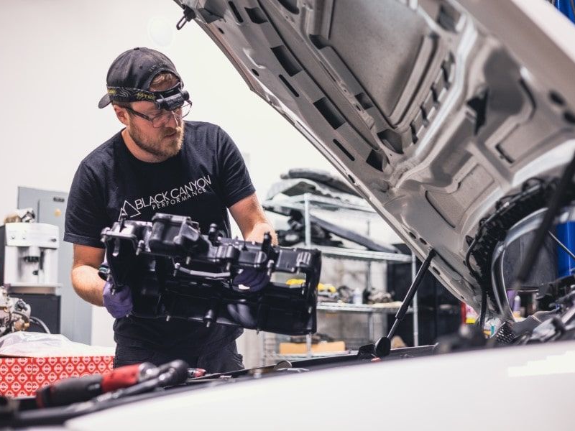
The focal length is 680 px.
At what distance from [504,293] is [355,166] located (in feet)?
1.55

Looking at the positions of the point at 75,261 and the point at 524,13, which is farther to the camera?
the point at 75,261

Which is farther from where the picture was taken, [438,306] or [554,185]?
[438,306]

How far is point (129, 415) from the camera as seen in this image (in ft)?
2.84

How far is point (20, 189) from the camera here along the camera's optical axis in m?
5.14

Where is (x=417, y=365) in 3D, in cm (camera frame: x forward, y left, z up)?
(94, -18, -21)

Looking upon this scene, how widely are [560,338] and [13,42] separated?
5.23 m

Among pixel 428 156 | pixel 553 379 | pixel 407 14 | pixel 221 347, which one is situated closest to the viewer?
pixel 553 379

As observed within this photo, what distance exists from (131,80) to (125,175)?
0.31 m

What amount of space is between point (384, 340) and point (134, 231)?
0.62 meters

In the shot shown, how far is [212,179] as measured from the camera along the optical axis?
2228 mm

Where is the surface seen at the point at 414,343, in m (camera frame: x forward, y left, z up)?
(6.01, -1.11, -1.12)

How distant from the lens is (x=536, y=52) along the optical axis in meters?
0.96

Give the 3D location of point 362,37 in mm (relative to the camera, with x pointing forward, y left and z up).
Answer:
(1325, -145, 344)

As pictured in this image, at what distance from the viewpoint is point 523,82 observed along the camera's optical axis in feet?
3.22

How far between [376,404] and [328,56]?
2.71ft

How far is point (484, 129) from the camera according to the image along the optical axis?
1115 millimetres

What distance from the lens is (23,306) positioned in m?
3.65

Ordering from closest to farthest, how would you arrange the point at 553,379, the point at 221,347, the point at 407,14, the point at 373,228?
the point at 553,379 < the point at 407,14 < the point at 221,347 < the point at 373,228

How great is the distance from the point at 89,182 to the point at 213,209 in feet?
1.34

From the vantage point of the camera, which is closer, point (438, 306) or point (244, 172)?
point (244, 172)

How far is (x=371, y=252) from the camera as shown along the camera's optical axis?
600 cm

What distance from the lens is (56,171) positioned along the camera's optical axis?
537cm
